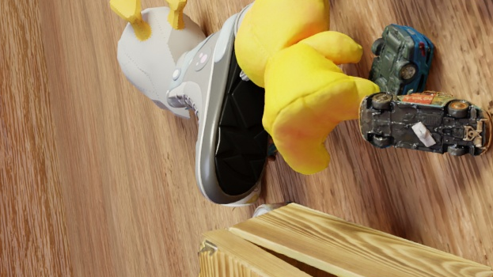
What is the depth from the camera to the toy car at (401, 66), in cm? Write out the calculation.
Opposite edges: (392, 23), (392, 97)
Real size across the view ≈ 6.8 cm
Size in pixels = 97 − 23 = 74 px
Focal length ≈ 730 px
Depth = focal length × real size ÷ size in pixels = 730 × 6.8 ÷ 74 = 67.1 cm
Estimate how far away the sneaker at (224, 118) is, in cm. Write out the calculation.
Opposite edges: (207, 36), (242, 203)
Real size across the view ≈ 20.9 cm
Size in pixels = √((242 − 207)² + (203 − 36)²) = 171 px
Depth = focal length × real size ÷ size in pixels = 730 × 20.9 ÷ 171 = 89.2 cm
